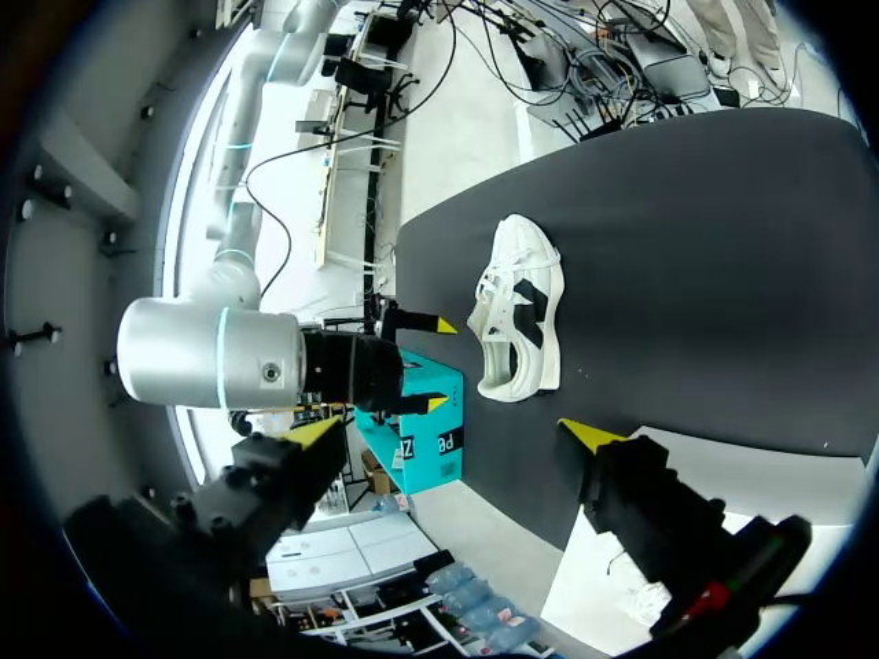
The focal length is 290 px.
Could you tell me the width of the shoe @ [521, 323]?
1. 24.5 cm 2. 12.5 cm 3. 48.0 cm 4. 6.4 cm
2. 12.5 cm
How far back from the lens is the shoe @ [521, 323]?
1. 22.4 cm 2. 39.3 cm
2. 39.3 cm
